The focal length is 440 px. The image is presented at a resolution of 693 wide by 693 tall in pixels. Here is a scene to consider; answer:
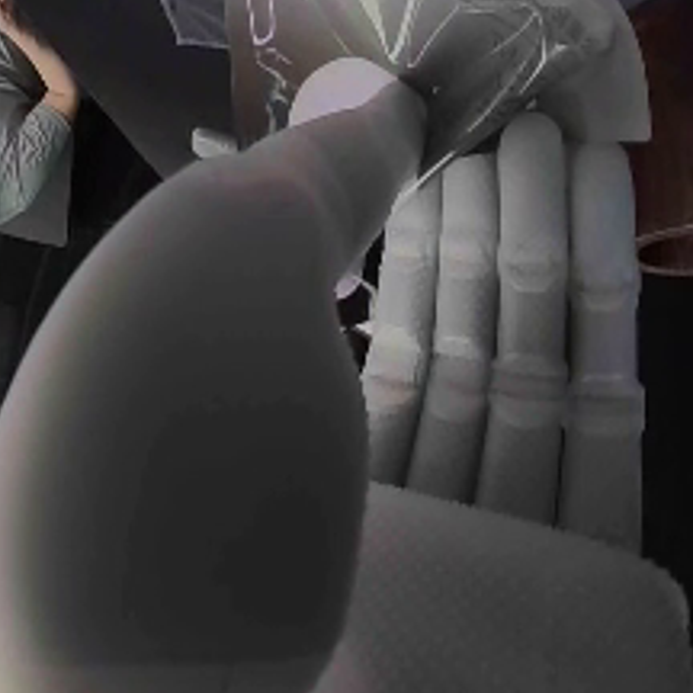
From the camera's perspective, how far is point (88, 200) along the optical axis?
136.6 centimetres

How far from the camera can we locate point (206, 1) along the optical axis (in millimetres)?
256

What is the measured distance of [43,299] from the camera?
4.490 ft

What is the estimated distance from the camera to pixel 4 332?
1.39m

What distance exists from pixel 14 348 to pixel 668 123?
1878mm

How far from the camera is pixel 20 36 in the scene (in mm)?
757

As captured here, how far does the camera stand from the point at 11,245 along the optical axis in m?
1.40

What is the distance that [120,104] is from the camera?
440 mm

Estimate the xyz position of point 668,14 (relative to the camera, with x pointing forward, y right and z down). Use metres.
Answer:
(0.162, 0.172, -0.129)

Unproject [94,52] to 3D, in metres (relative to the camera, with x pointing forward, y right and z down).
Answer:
(0.337, -0.247, -0.225)

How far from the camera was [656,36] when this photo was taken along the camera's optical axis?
16.5 cm

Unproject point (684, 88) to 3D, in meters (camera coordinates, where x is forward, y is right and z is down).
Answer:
(0.159, 0.169, -0.093)

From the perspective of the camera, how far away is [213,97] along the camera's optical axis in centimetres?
39.6

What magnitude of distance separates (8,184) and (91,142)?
59.4 cm
